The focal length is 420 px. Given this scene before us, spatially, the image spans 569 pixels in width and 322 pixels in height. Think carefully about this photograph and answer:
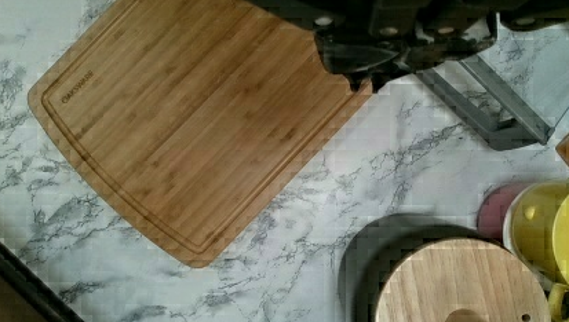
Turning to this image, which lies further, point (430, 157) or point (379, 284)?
point (430, 157)

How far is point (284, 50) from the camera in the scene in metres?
0.494

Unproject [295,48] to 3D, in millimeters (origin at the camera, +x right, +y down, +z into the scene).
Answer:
(13, -131, 493)

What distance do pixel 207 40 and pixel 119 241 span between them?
0.260m

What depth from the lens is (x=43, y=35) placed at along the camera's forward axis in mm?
517

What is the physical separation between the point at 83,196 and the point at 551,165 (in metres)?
0.552

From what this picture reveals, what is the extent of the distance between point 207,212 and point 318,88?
19.5 cm

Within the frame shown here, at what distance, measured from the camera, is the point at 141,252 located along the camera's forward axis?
1.674 ft

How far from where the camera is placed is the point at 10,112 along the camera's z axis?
518mm

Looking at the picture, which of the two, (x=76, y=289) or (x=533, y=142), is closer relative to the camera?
(x=533, y=142)

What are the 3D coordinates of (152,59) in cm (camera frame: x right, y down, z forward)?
(-15.6, -11.9, 50.4)

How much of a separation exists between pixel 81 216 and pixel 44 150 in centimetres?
9.1

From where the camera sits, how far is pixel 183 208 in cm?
50.2

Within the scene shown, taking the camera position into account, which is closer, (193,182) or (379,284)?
(379,284)

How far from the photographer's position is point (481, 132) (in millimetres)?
461

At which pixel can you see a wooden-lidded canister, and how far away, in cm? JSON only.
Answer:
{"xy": [460, 285], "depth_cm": 34.8}

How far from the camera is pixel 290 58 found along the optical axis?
0.493 m

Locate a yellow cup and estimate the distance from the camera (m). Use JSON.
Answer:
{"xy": [543, 223], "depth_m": 0.349}

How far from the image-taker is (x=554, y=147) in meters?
0.491
